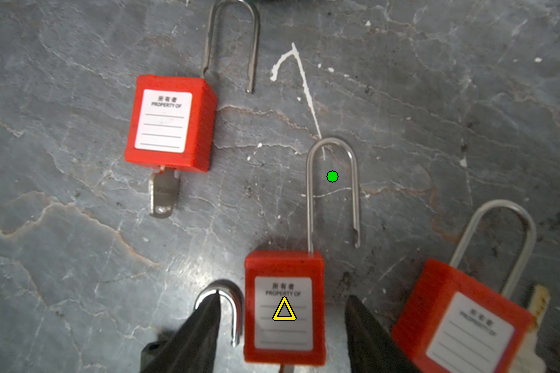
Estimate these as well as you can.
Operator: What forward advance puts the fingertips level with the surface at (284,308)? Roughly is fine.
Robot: 6 mm
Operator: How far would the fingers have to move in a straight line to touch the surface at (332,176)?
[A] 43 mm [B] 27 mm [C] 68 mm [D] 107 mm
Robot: C
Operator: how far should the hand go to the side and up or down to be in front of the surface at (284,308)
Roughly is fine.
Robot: right by 2 mm; down by 13 mm
